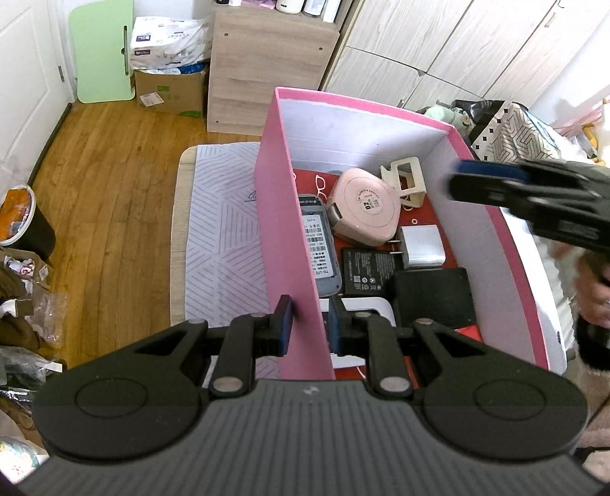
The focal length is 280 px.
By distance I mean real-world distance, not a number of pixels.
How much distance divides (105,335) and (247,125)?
1.034 metres

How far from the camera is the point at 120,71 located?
0.970m

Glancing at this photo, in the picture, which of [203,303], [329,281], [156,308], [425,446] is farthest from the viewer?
[156,308]

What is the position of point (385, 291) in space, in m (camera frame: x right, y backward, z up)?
(0.070, -0.249, -0.051)

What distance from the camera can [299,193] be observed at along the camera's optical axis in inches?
10.97

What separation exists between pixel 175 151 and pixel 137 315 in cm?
69.5

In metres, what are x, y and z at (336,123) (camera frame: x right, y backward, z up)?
(0.026, -0.247, 0.102)

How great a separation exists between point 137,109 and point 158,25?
485 mm

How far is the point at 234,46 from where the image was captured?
0.840 m

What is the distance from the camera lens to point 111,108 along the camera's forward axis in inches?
42.85

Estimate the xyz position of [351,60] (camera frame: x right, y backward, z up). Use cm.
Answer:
(16.3, -92.2, 65.6)

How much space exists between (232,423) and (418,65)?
1.230 metres

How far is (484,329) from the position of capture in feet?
0.782

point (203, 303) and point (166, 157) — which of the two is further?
point (166, 157)

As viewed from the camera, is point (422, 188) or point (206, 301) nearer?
point (206, 301)

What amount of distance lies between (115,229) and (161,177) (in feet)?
0.917

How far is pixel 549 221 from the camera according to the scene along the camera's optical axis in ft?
0.364

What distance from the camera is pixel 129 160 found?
3.294 ft

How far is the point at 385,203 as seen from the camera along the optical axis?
28.1cm

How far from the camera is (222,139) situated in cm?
119.7

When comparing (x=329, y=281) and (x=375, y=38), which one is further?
(x=375, y=38)

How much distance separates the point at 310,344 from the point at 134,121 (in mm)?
1397

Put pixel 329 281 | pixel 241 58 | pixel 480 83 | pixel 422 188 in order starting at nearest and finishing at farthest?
pixel 329 281 → pixel 422 188 → pixel 241 58 → pixel 480 83
